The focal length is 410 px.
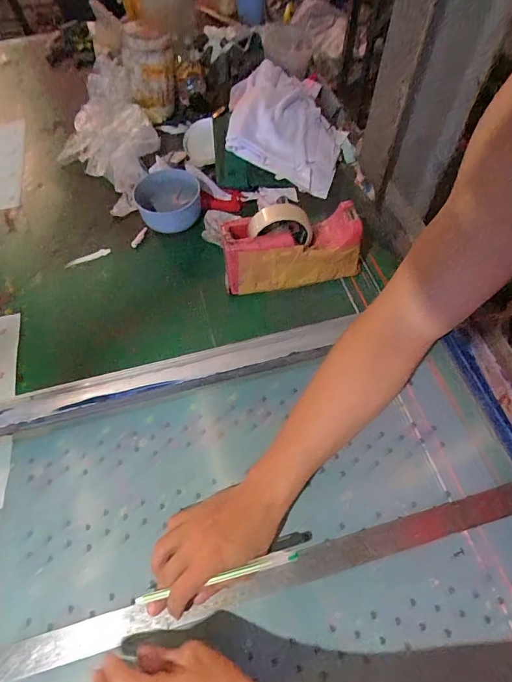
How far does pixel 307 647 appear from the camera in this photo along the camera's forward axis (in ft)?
1.319

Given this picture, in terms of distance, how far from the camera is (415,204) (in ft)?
2.594

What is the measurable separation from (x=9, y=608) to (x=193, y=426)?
0.869 ft

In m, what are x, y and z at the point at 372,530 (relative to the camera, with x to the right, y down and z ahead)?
(0.130, 0.211, 0.452)

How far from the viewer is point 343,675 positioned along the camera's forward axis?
0.389 m

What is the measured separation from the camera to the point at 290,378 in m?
0.541

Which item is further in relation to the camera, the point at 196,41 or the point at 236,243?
the point at 196,41

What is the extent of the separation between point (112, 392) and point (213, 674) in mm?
317

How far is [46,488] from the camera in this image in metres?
0.486

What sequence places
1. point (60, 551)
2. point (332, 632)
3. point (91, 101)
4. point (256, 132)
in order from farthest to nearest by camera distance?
point (91, 101)
point (256, 132)
point (60, 551)
point (332, 632)

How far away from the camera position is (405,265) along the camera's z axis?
1.302 feet

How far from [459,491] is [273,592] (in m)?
0.237

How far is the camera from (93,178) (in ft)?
2.462

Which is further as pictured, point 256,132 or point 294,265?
point 256,132

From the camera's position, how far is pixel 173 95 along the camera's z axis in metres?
0.825

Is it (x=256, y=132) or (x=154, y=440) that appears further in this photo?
(x=256, y=132)

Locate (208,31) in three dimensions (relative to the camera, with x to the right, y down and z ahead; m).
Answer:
(-0.107, -0.692, 0.907)

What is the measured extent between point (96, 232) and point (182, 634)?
0.598m

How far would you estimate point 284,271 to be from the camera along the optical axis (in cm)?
59.0

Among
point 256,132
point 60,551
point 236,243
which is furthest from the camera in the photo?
point 256,132

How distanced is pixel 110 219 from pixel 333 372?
1.654ft

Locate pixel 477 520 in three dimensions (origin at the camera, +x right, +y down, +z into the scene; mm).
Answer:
(246, 199, 451)

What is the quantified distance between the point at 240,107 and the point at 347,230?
34.7cm
